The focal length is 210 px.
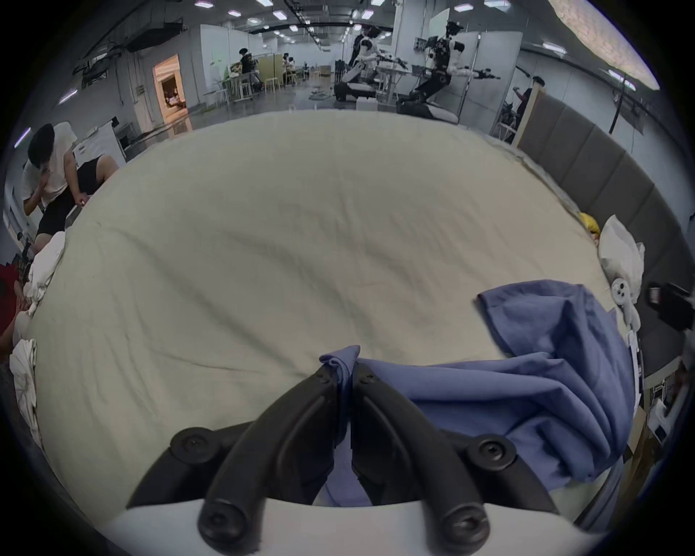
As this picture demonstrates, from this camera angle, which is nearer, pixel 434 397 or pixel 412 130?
pixel 434 397

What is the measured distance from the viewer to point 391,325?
0.168 m

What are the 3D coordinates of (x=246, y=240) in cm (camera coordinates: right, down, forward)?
(-11.1, -4.2, 20.5)

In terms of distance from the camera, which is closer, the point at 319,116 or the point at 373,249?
the point at 373,249

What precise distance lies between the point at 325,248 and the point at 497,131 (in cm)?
290.7

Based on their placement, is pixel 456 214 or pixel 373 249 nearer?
pixel 373 249

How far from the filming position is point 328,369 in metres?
0.097

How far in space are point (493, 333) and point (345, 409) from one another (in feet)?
0.547

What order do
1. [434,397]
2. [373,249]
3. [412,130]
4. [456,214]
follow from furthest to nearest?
[412,130], [456,214], [373,249], [434,397]

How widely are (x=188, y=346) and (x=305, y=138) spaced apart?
432 millimetres

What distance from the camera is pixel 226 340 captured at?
148 mm

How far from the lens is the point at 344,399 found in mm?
91

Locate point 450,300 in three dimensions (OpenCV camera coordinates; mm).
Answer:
(101, 21, 185)

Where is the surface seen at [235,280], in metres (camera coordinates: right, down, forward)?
(-0.108, 0.002, 0.178)

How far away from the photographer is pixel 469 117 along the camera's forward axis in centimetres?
190.4

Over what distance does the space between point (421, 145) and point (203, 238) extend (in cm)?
47.9

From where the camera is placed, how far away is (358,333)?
0.534 ft

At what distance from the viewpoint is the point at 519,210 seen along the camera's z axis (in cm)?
30.1

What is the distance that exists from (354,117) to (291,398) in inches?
26.94

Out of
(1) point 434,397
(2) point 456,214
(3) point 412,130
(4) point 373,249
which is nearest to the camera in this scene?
(1) point 434,397

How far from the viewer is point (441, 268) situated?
20.5 cm

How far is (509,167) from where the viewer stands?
430 millimetres

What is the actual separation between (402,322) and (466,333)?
66 mm
